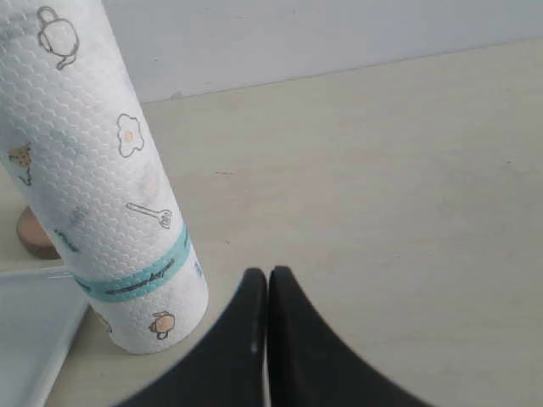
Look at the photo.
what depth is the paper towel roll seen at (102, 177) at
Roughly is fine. approx. 23 centimeters
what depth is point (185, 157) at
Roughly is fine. approx. 53 centimeters
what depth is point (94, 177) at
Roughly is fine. approx. 23 centimeters
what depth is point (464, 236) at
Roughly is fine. approx. 34 centimeters
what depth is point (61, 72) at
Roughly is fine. approx. 20 centimeters
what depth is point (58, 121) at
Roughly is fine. approx. 21 centimeters
